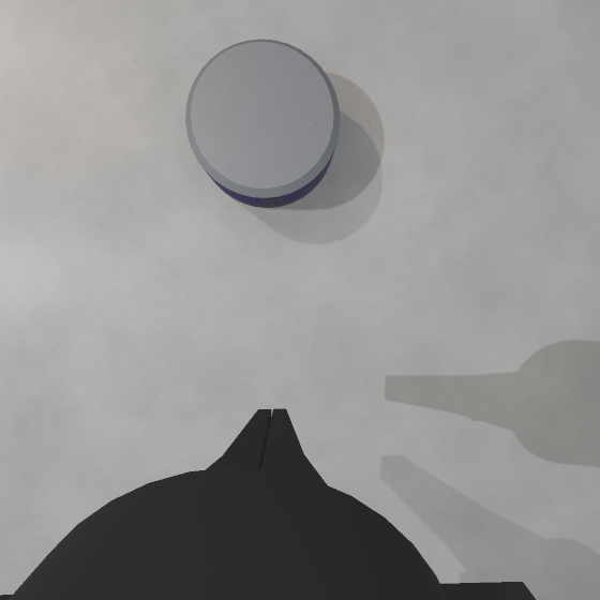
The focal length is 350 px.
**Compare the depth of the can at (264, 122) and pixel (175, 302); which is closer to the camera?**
The can at (264, 122)

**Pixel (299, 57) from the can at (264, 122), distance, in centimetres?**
3.9 centimetres

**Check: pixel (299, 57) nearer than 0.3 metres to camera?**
Yep

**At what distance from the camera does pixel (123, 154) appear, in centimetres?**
22.0 centimetres

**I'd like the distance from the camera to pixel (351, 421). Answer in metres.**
0.232 metres

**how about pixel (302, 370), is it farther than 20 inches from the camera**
Nope

